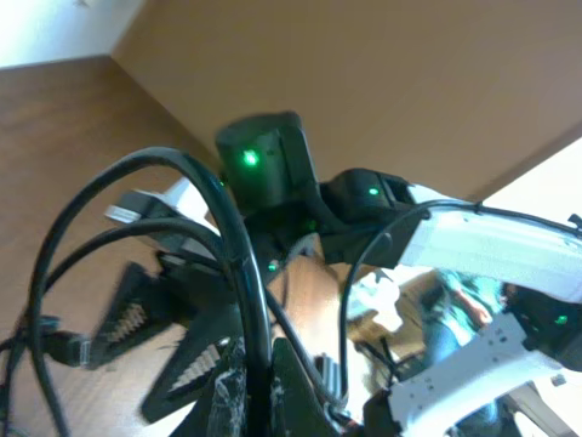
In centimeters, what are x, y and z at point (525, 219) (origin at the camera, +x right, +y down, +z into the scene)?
(20.8, 0.1, 36.1)

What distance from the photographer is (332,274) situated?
3.420 feet

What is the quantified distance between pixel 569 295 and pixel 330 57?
2.114 ft

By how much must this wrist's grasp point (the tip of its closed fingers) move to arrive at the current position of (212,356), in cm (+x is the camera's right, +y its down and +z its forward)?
(-4.2, 5.2, 14.7)

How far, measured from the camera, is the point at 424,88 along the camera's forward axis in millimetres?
838

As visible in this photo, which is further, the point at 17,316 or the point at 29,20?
the point at 29,20

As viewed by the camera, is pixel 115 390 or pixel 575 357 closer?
pixel 575 357

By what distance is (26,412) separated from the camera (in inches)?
13.57

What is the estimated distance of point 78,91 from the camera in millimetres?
728

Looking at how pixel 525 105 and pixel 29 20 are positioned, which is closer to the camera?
pixel 29 20

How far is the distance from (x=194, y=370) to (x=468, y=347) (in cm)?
35.8

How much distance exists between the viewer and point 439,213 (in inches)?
12.92

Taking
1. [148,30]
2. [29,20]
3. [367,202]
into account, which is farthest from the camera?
[148,30]

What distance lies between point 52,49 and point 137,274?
62.6 cm

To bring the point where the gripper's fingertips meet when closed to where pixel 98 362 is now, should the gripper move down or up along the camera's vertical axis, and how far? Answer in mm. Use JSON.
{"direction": "down", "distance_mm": 70}

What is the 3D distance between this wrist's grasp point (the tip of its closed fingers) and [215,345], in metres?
0.16

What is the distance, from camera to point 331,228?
31.6cm

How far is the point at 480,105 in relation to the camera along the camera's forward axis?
83.9 centimetres

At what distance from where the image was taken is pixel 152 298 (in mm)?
297

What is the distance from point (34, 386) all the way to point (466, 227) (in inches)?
16.60

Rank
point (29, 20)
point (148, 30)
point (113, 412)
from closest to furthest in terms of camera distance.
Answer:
1. point (113, 412)
2. point (29, 20)
3. point (148, 30)

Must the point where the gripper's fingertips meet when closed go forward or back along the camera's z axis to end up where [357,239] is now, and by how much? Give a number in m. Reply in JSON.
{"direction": "forward", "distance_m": 0.217}

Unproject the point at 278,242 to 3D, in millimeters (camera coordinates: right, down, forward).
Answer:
(-11, 19, 325)

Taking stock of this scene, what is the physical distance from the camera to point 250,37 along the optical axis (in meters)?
0.84

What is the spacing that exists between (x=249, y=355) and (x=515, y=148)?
943 millimetres

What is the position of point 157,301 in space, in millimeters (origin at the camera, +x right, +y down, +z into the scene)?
(-104, 65, 299)

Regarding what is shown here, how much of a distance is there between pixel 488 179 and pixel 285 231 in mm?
734
